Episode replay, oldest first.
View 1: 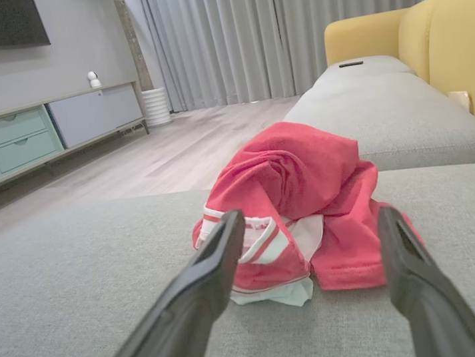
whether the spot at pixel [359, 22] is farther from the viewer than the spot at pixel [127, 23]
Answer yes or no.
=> no
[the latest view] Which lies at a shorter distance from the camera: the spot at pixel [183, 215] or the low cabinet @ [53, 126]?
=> the spot at pixel [183, 215]
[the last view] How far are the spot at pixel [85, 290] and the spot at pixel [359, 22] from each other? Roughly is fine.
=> approx. 290cm
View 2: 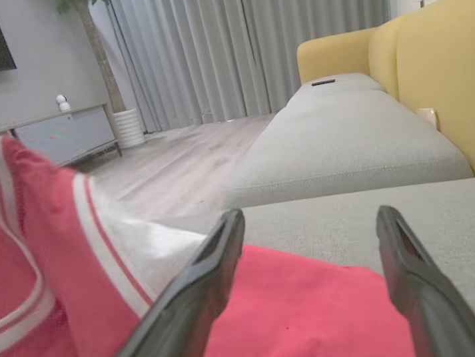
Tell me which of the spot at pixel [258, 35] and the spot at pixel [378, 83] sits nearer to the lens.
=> the spot at pixel [378, 83]
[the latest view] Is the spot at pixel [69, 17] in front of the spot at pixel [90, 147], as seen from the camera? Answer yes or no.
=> no
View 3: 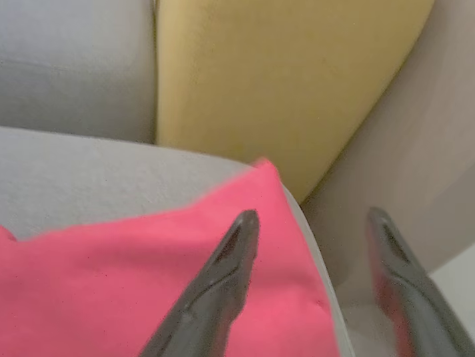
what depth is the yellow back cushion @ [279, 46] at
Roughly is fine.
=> approx. 39cm
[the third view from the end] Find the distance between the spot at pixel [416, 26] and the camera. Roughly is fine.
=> approx. 164cm
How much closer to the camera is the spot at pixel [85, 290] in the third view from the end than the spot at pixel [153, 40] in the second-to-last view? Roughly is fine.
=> 372cm
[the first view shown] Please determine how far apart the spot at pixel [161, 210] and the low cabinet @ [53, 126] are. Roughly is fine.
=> approx. 228cm
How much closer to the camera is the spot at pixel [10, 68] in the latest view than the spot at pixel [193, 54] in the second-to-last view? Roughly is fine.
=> 354cm
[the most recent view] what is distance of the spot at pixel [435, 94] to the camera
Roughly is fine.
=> approx. 40cm
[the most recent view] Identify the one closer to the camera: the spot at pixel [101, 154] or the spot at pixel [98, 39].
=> the spot at pixel [101, 154]
